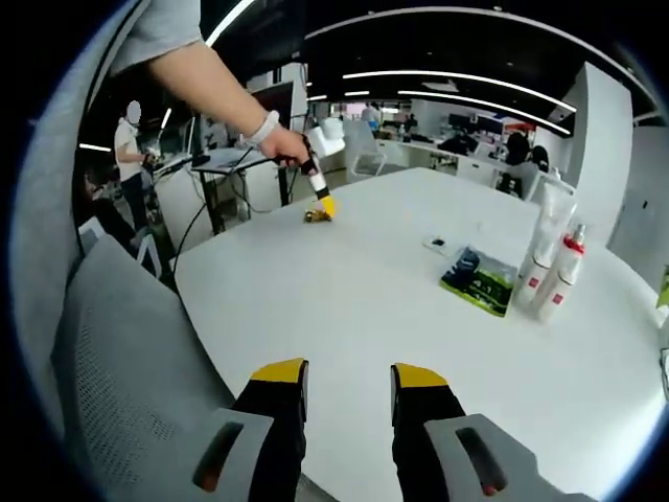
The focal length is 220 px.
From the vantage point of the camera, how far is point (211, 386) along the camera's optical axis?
0.176 m

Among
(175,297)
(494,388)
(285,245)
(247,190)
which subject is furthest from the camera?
(247,190)

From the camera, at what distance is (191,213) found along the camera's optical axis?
1295mm

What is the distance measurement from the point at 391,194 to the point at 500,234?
0.342 metres

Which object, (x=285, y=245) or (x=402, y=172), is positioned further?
(x=402, y=172)

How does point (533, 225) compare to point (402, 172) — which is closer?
point (533, 225)

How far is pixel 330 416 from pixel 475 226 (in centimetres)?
51.5

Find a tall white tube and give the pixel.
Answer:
(550, 232)

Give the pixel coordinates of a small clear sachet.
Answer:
(438, 246)

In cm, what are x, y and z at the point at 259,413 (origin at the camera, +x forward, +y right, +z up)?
(6.1, -3.2, -5.4)

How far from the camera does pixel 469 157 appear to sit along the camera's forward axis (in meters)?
1.895

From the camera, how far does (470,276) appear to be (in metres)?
0.319

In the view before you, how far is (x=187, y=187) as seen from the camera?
3.903 ft

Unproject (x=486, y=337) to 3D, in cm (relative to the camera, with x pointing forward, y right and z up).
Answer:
(22.8, 17.4, -9.4)

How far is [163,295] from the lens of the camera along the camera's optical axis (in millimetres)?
254

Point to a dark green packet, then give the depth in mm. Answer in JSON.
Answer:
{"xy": [481, 278], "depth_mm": 314}

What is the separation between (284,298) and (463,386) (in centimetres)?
24.4

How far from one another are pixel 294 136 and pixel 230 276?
0.888 ft

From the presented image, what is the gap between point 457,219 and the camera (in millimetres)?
511

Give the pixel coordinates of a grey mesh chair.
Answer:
(115, 345)

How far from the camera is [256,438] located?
4.6 centimetres

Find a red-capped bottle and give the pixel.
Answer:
(566, 268)
